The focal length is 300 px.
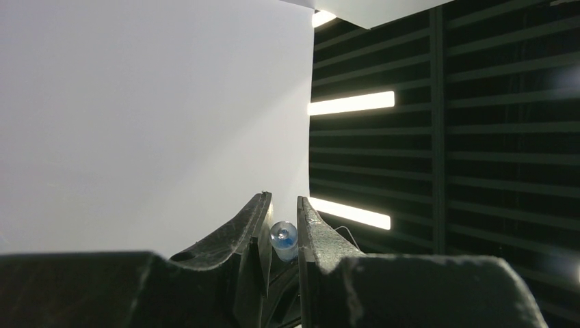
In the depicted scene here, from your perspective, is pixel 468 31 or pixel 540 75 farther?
pixel 468 31

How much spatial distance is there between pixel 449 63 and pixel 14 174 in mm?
2235

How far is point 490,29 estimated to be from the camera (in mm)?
1789

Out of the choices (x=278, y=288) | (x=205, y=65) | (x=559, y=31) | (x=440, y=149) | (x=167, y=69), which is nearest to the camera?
(x=278, y=288)

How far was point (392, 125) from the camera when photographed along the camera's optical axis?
90.16 inches

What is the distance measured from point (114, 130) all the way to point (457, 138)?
198.8 cm

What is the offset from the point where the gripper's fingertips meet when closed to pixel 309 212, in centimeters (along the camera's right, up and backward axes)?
(1.1, -0.1, 3.6)

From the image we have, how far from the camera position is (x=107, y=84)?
62.6 cm

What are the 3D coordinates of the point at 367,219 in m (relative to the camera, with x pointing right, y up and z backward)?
(0.607, -0.426, -2.442)

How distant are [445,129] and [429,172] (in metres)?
0.318

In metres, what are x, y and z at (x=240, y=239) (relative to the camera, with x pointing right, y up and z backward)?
(-0.016, -0.021, -0.087)

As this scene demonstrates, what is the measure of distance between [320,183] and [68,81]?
2.461 m

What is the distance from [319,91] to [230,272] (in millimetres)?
2937

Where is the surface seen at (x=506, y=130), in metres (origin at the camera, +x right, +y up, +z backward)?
(1.254, 0.219, -1.733)

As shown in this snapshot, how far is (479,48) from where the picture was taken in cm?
182.3

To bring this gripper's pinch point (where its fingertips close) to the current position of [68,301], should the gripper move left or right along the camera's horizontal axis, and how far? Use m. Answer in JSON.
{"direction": "left", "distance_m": 0.019}

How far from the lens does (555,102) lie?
157.5cm

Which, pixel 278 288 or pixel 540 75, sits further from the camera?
pixel 540 75

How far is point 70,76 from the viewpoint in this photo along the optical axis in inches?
23.11

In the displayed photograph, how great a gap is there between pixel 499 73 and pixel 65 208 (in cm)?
213.3

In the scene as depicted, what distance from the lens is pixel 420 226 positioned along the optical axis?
221.1 cm

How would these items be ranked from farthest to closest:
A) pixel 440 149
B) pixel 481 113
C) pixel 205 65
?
pixel 440 149 → pixel 481 113 → pixel 205 65

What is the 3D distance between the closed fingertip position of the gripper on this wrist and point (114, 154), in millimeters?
637

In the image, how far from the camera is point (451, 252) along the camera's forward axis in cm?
204.6

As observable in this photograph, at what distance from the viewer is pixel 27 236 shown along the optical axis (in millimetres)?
574

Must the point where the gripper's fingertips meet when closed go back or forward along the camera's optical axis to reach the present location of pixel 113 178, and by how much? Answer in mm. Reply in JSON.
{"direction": "forward", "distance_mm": 504}

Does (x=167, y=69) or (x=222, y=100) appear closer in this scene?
(x=167, y=69)
